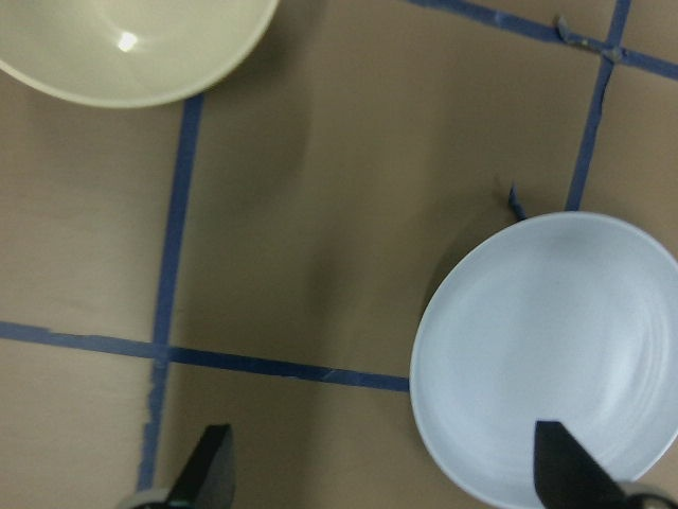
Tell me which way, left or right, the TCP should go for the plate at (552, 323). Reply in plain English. Horizontally, the plate at (552, 323) is offset from the gripper to the right.
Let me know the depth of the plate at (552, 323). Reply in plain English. The photo places the plate at (552, 323) at a depth of 14.5 inches.
